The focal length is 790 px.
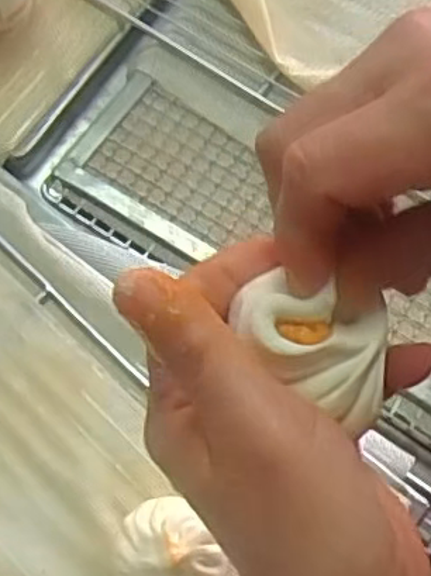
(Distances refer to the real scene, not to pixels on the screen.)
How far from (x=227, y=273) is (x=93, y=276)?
247 millimetres

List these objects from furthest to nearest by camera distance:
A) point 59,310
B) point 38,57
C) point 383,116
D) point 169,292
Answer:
point 38,57, point 59,310, point 169,292, point 383,116

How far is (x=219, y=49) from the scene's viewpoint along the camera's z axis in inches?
21.59

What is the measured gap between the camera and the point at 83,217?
1.683 feet

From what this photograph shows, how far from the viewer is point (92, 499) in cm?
42.6

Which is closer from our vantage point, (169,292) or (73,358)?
(169,292)

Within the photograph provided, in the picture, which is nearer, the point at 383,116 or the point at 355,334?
the point at 383,116

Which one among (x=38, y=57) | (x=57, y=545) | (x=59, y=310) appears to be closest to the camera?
(x=57, y=545)

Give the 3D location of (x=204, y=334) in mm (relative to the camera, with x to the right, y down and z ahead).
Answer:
(-3, 12, 209)

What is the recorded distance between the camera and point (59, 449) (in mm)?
438

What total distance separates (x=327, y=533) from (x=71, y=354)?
0.919 feet

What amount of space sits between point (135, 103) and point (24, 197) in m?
0.10

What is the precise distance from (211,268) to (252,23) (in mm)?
357

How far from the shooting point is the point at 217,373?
0.21 meters

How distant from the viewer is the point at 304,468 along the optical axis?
201 mm

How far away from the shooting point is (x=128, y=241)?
511 mm

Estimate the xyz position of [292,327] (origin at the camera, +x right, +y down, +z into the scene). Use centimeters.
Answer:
(2.1, 1.1, 22.2)

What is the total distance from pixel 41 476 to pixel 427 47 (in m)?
0.32

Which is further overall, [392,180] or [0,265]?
[0,265]

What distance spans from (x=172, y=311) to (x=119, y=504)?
24.2 cm

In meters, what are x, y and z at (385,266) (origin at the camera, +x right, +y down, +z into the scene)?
(0.047, -0.006, 0.219)

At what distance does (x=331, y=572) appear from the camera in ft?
0.65

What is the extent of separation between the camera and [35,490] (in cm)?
42.9
